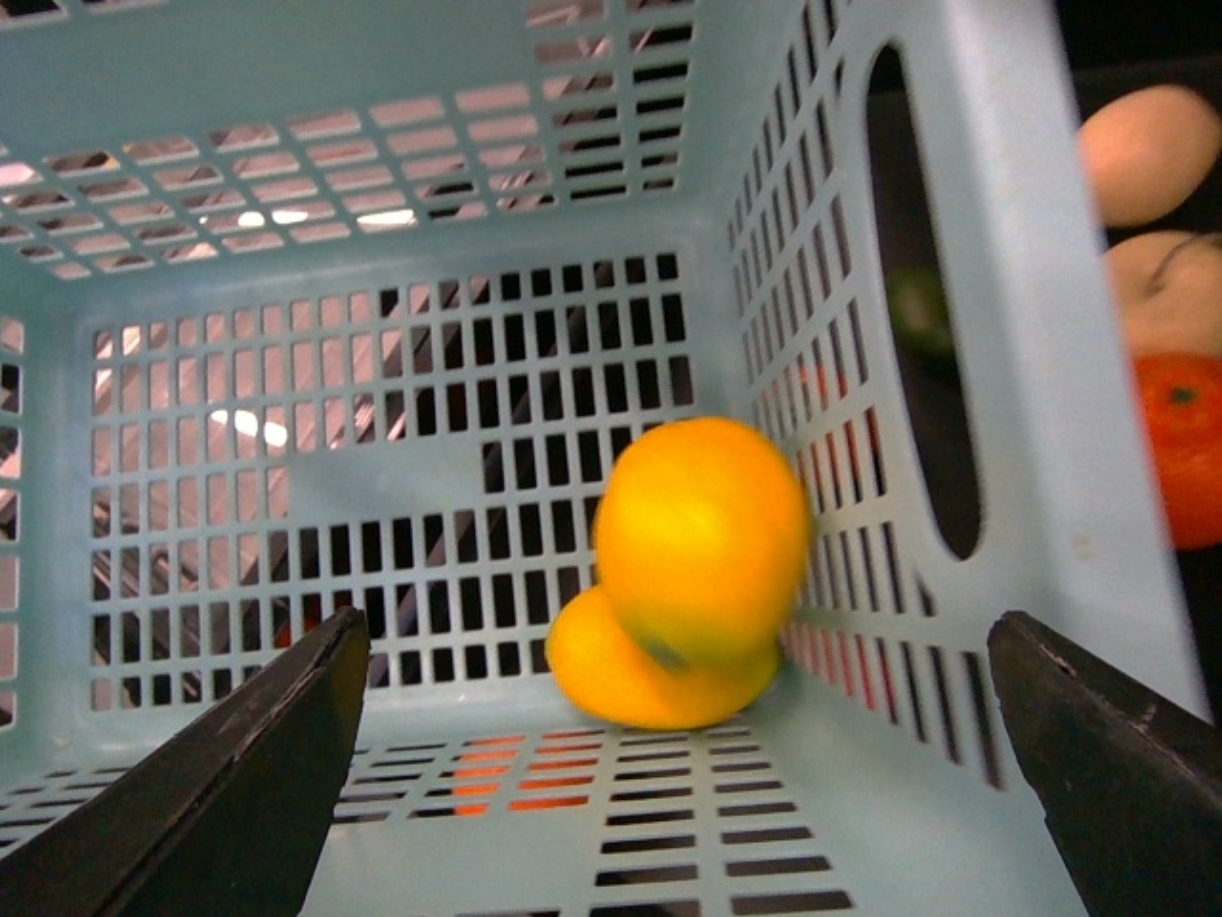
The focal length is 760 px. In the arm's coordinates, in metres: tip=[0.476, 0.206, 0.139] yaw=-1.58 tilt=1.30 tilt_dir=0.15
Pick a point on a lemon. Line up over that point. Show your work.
Lemon: pixel (608, 677)
Where the gripper would land: (881, 862)
Offset right in the picture ≈ -0.087 m
Offset up in the picture ≈ 0.078 m
Picture right, in the arm's axes = (cos(yaw), sin(yaw)) = (cos(-1.58), sin(-1.58)) = (-0.009, -1.000)
Picture up, in the arm's axes = (-sin(yaw), cos(yaw)) = (1.000, -0.009)
Move = offset right × picture right + offset up × picture up = -0.087 × (-0.009, -1.000) + 0.078 × (1.000, -0.009) = (0.079, 0.086) m
Goal = tip + move = (0.476, 0.206) + (0.079, 0.086) = (0.555, 0.292) m
Distance to move = √(0.079² + 0.086²) = 0.117 m
Lined up already (within 0.02 m)? 0.117 ≥ 0.02, so no
